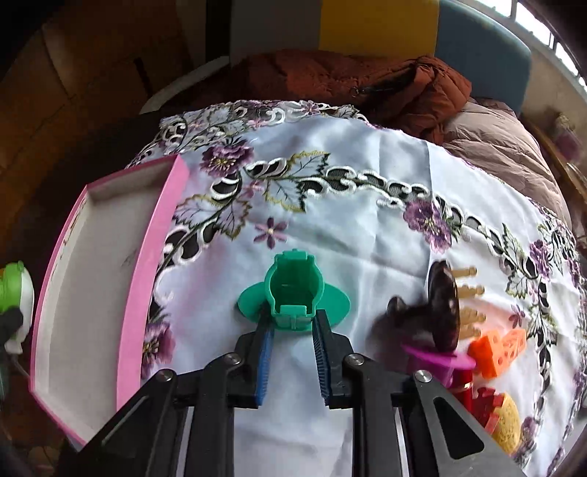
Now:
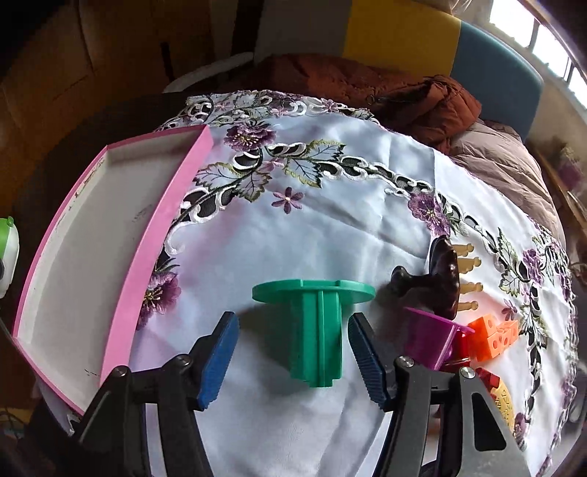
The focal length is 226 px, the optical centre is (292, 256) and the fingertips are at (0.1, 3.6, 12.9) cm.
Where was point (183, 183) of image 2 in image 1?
[163, 223]
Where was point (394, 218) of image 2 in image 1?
[389, 236]
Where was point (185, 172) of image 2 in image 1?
[163, 210]
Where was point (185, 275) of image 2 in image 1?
[177, 325]
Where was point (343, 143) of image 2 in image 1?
[327, 152]
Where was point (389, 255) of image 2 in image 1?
[385, 282]
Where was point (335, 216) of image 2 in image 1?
[323, 244]
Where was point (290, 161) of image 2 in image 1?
[271, 183]
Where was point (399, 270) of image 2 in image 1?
[395, 303]
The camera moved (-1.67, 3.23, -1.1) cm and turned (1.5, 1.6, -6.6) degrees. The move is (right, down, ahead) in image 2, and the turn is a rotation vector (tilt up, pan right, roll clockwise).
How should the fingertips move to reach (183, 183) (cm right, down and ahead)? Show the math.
Match in image 1: (163, 223)
Lens distortion: too large to triangulate
Estimated depth ≈ 18.8 cm
Right of the camera ≈ -10.2 cm
Down from the camera ≈ -7.0 cm
From the fingertips = (right, down, depth) - fingertips = (-10.2, -7.0, 18.8) - (0.1, 3.6, 12.9) = (-10.3, -10.6, 5.9) cm
Would closing now pinch that exact spot? no
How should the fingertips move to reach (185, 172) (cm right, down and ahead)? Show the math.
Match in image 1: (163, 210)
Lens distortion: too large to triangulate
Estimated depth ≈ 18.5 cm
Right of the camera ≈ -10.0 cm
Down from the camera ≈ -8.0 cm
From the fingertips = (right, down, depth) - fingertips = (-10.0, -8.0, 18.5) - (0.1, 3.6, 12.9) = (-10.1, -11.6, 5.6) cm
Would closing now pinch that exact spot? no
